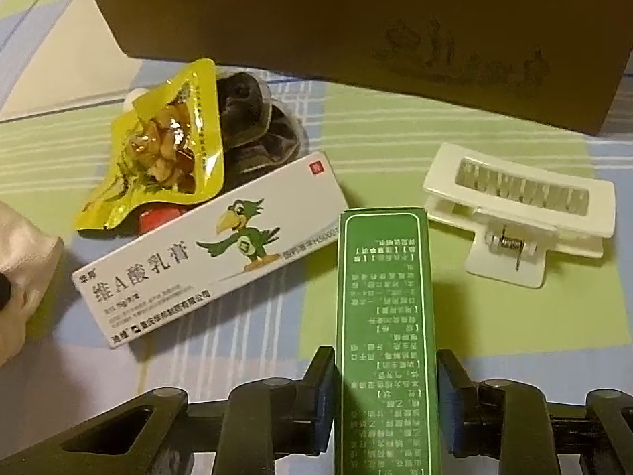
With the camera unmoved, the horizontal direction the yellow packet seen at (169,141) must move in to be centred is right.
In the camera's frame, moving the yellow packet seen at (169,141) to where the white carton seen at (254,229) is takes 5 cm to the right, 4 cm down and 2 cm back.
